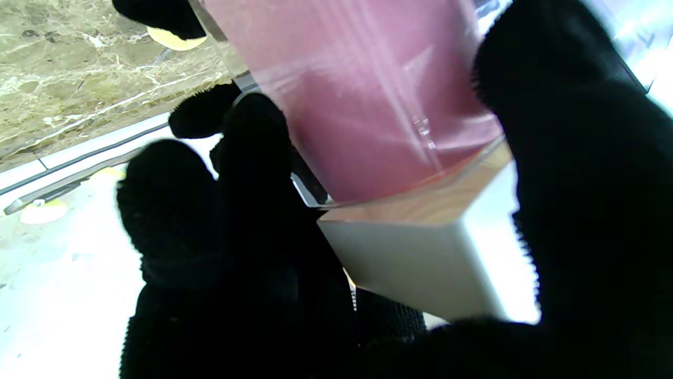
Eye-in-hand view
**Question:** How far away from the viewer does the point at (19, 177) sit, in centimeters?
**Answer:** 37.6 cm

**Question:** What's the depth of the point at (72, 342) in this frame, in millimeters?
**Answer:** 316 mm

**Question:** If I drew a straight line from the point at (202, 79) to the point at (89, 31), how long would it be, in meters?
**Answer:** 0.225 m

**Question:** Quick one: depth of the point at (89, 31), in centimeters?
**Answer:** 28.4 cm

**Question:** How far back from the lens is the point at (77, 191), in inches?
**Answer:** 15.6 in

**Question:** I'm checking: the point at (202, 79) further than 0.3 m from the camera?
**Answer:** yep

